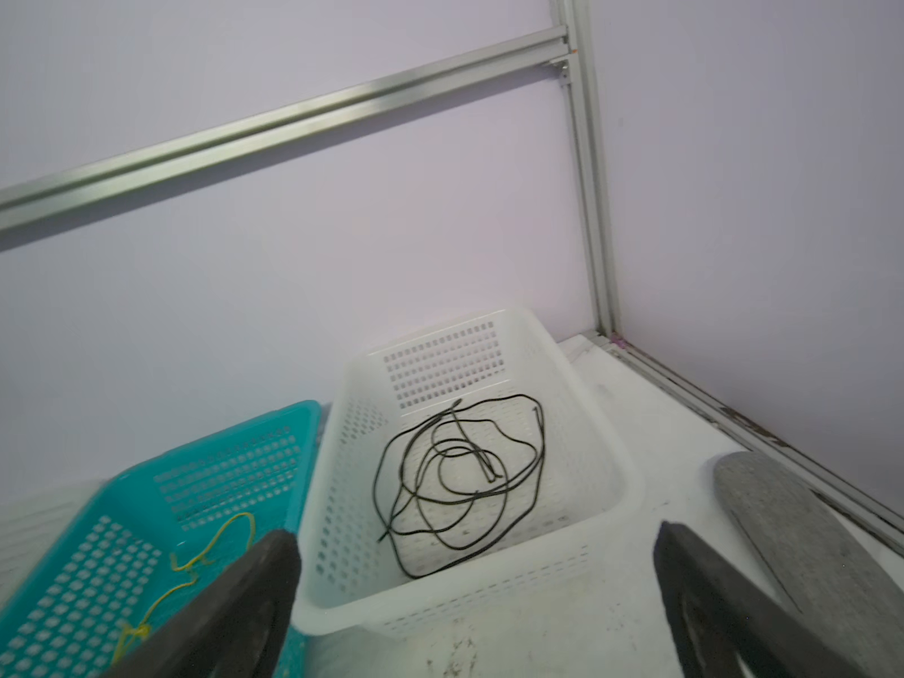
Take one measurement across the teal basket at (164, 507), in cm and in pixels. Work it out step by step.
Physical span ≈ 12.8 cm
Edges: (101, 489), (171, 587)
Span in pixels = √((171 − 101)² + (587 − 489)²) = 120 px
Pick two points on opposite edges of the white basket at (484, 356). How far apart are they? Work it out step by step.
Physical span ≈ 26.1 cm
Edges: (301, 524), (603, 416)
Span in pixels = √((603 − 301)² + (524 − 416)²) = 321 px
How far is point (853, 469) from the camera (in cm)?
35.6
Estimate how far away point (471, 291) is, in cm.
57.1
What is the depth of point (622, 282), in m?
0.593
